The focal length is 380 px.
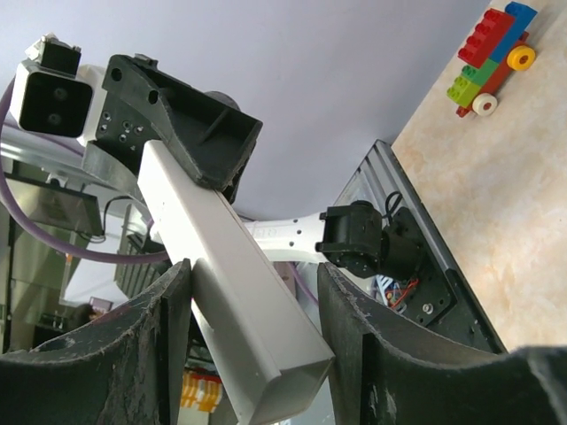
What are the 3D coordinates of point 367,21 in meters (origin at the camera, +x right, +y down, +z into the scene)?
(0.140, -0.321, 0.649)

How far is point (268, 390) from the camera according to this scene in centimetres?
10.4

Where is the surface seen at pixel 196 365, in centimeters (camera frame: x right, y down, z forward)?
(-79.7, 139.4, 344.9)

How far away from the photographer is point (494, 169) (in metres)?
0.49

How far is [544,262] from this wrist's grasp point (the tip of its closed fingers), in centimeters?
36.3

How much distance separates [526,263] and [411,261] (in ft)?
0.49

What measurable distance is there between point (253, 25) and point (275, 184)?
32.4cm

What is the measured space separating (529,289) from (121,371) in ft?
1.43

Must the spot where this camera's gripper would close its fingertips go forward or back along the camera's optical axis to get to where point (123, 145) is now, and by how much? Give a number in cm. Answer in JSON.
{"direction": "forward", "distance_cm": 10.0}

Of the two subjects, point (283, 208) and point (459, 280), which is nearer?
point (459, 280)

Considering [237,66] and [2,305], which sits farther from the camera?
[2,305]

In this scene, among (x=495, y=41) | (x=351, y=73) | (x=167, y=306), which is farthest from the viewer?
(x=351, y=73)

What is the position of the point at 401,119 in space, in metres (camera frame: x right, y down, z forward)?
(0.232, -0.182, 0.764)

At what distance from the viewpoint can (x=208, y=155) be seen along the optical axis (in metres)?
0.19

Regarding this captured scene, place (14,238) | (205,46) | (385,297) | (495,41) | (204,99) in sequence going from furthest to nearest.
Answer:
(14,238), (205,46), (385,297), (495,41), (204,99)

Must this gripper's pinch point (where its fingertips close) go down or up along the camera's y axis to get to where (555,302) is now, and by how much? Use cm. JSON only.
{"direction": "down", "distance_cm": 6.3}

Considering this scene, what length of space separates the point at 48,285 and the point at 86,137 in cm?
448.5

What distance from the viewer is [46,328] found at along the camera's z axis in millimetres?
4049

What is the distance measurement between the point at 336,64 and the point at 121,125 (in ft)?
1.74

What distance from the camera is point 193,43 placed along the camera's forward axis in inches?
25.68

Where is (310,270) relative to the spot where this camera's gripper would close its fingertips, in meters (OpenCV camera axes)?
(0.072, 0.113, 0.743)

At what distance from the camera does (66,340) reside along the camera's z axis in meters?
0.07

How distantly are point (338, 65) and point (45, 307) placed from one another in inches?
175.47

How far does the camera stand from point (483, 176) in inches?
19.63

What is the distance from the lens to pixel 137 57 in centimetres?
23.8

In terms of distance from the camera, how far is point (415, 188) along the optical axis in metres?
0.63
